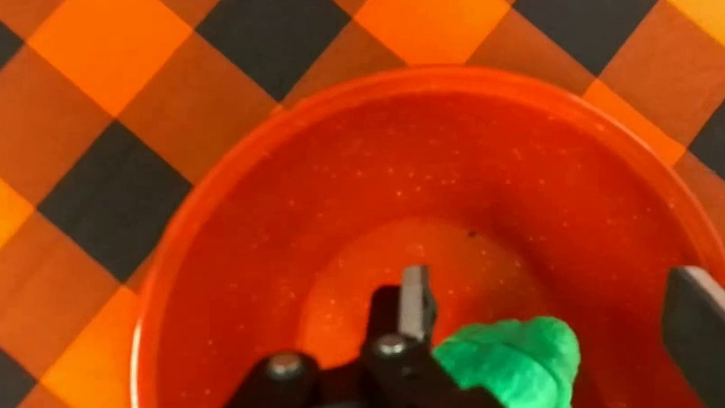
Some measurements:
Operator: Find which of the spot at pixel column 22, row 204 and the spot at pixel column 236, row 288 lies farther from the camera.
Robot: The spot at pixel column 22, row 204.
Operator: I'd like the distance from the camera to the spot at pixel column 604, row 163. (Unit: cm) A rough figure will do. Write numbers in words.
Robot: Seventeen centimetres.
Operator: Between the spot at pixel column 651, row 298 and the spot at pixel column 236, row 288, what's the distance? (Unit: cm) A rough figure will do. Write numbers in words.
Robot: Twelve centimetres.
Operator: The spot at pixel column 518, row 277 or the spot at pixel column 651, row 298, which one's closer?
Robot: The spot at pixel column 651, row 298.
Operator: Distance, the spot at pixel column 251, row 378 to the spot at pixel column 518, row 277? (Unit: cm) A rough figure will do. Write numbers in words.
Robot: Thirteen centimetres.
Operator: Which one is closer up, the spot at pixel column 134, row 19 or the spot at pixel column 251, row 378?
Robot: The spot at pixel column 251, row 378.
